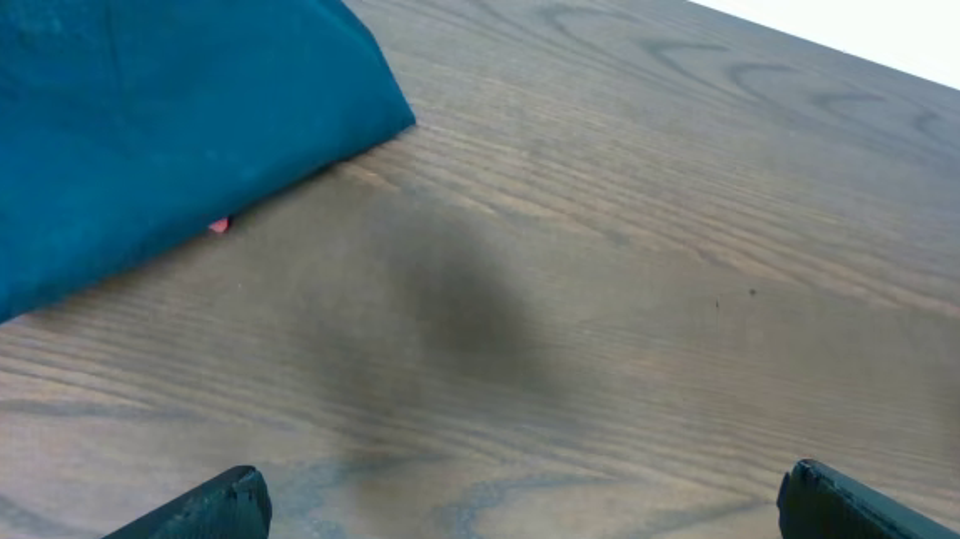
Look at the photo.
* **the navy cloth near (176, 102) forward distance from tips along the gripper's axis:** 9.6 inches
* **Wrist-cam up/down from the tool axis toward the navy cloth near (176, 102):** up
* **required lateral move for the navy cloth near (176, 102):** left
